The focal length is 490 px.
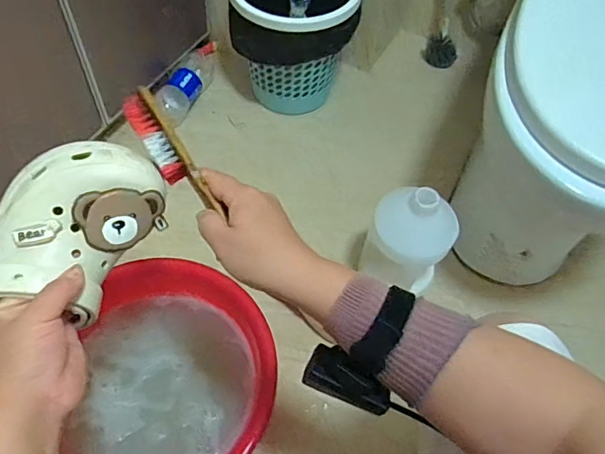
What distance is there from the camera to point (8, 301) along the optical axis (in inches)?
14.70

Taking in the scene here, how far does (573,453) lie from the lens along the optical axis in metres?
0.31

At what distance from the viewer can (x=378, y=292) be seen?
14.35 inches

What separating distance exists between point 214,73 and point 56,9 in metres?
0.42

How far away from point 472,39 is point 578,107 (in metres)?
0.30

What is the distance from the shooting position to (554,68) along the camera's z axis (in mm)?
1157

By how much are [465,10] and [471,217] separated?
599 millimetres

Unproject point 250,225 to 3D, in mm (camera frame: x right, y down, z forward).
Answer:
(-42, -2, 389)

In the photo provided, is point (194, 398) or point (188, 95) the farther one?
point (188, 95)

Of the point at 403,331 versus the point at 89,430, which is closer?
the point at 403,331

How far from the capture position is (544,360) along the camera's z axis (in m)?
0.34

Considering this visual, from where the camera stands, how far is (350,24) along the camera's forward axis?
100.3 centimetres

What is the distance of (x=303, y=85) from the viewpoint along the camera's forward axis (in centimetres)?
106.5

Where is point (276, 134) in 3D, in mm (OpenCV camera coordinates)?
(-61, -208, 1097)

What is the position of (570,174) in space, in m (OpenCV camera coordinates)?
(0.319, -0.063, 0.592)

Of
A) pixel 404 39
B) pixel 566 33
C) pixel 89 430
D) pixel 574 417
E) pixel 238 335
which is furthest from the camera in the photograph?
pixel 404 39

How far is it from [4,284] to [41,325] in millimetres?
67

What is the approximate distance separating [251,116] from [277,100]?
0.07 meters

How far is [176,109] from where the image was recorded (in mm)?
1109

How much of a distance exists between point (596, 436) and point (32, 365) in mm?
371

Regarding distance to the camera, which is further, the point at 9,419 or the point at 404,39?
the point at 404,39

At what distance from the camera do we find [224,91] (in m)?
1.15

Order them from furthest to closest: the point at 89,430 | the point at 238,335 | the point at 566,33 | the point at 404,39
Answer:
the point at 404,39, the point at 566,33, the point at 238,335, the point at 89,430
